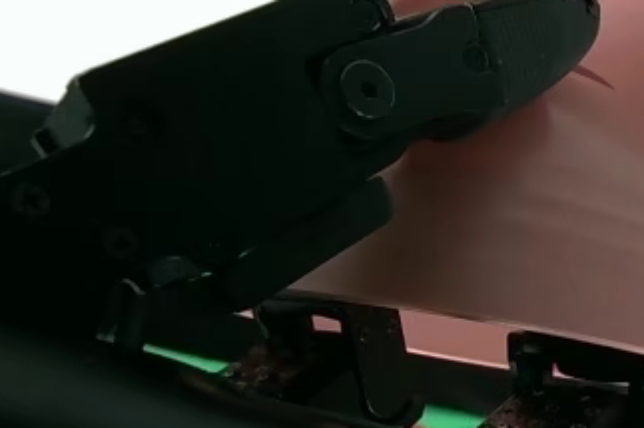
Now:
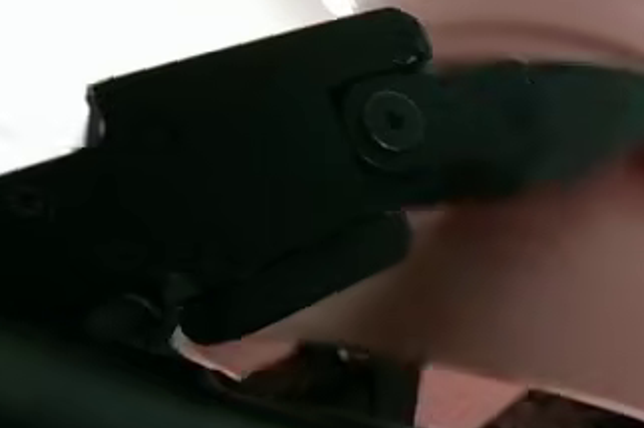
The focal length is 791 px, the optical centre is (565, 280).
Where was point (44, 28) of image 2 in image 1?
out of view
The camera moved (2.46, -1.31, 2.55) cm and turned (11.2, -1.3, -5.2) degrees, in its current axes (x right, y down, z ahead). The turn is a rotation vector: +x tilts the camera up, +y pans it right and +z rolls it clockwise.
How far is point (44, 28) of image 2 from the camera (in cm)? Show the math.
In image 1: out of view, so can't triangulate
Estimated depth ≈ 26.8 cm
